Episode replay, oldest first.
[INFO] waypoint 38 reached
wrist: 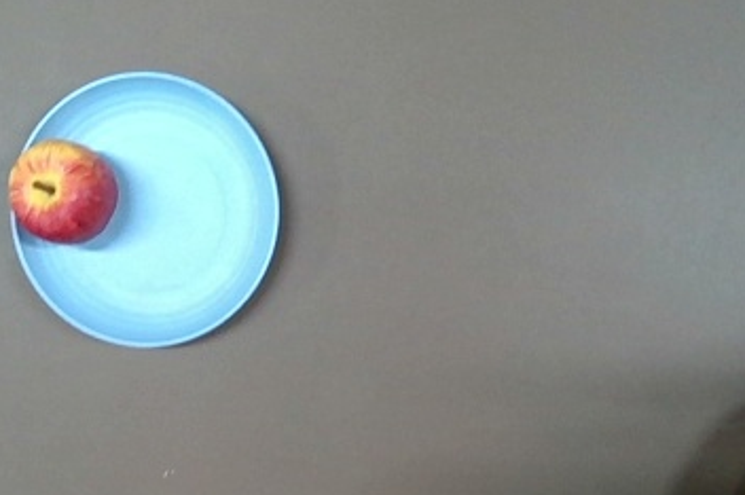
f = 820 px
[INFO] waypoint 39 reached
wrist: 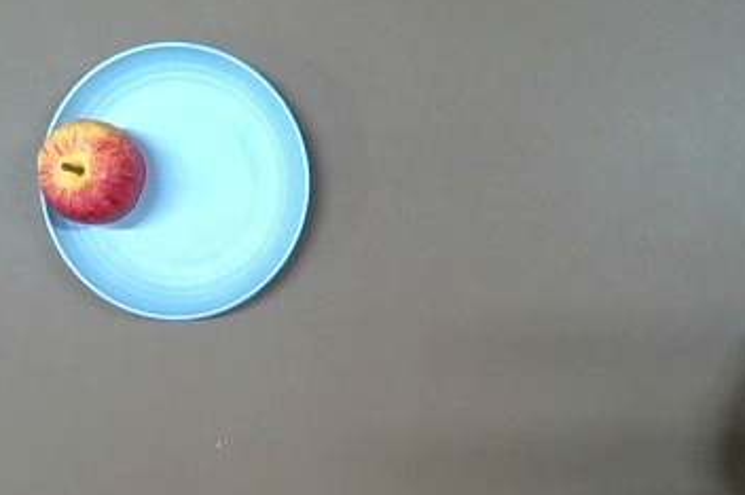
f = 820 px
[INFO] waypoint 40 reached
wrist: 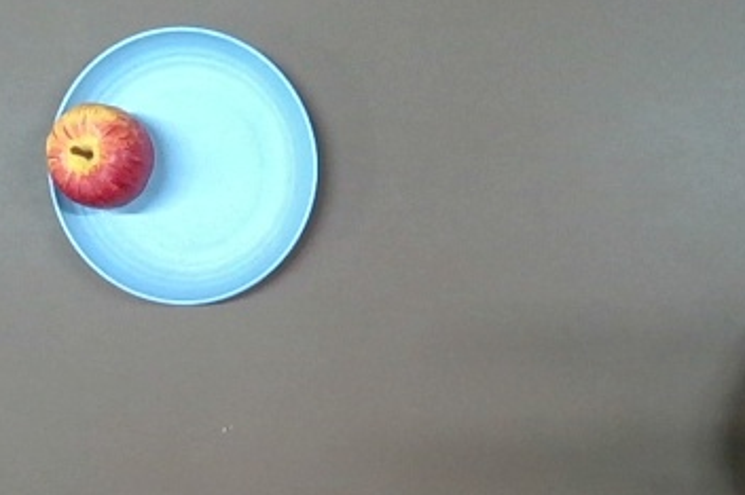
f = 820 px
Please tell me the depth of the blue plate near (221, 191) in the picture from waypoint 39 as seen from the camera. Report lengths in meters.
0.617
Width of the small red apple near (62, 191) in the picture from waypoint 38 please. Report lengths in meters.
0.074
